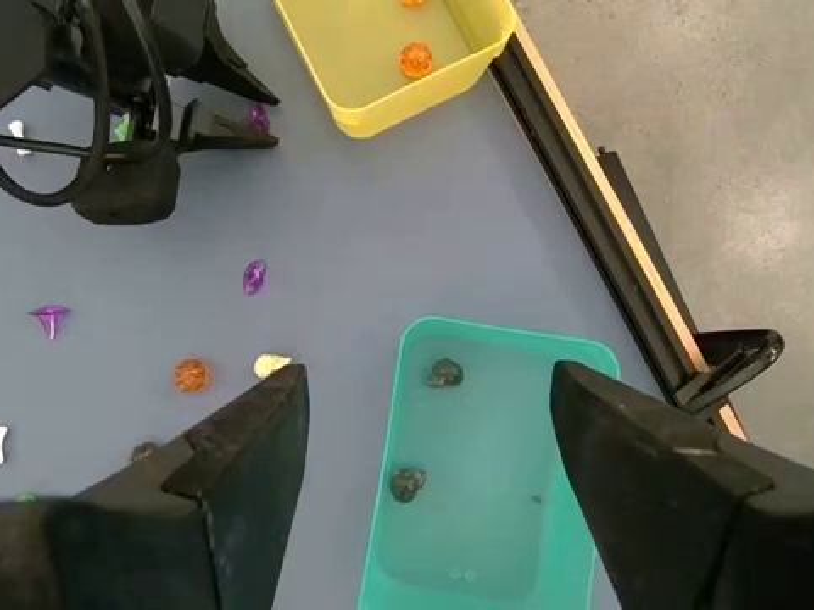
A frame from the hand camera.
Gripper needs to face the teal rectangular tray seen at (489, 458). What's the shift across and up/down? Right: 2.6 inches / down: 6.8 inches.
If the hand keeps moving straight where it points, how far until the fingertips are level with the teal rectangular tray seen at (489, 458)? 8.5 inches.
